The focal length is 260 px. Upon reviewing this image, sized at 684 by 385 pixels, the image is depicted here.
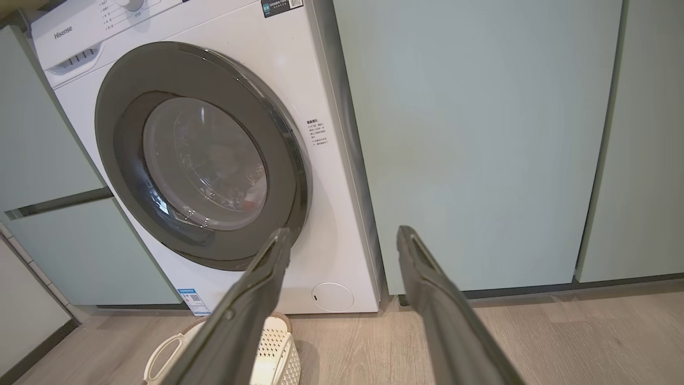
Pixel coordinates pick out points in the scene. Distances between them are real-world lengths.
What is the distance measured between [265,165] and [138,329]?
2.836ft

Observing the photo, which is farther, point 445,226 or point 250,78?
point 445,226

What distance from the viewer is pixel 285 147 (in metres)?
0.476

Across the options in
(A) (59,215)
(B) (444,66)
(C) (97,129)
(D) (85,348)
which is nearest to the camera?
(B) (444,66)

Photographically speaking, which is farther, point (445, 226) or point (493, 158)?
point (445, 226)

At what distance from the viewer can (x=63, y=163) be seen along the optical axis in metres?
0.617

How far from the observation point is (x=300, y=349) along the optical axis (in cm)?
66.0

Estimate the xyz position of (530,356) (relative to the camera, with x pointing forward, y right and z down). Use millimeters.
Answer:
(528, 395, 346)

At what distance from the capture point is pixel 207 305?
0.787 meters

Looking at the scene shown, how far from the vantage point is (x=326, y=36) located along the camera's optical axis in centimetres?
43.2

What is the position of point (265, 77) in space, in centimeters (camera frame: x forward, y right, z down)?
(45.7, -13.6, -20.3)

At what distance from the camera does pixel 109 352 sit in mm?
808

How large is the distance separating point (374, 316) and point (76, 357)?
40.38 inches

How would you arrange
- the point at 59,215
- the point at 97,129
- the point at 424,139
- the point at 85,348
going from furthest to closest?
the point at 85,348 → the point at 59,215 → the point at 97,129 → the point at 424,139

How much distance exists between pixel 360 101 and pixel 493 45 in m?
0.225

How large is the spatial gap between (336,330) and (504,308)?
43.2 centimetres

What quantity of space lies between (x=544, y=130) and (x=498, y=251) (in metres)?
0.263

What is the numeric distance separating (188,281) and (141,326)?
369mm

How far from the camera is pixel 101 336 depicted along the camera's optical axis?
89.0cm

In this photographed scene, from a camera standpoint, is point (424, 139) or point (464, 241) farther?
point (464, 241)

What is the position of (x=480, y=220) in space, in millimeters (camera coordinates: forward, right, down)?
(531, 283, 58)

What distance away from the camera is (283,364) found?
46.4 cm

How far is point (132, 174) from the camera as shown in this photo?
0.584 metres
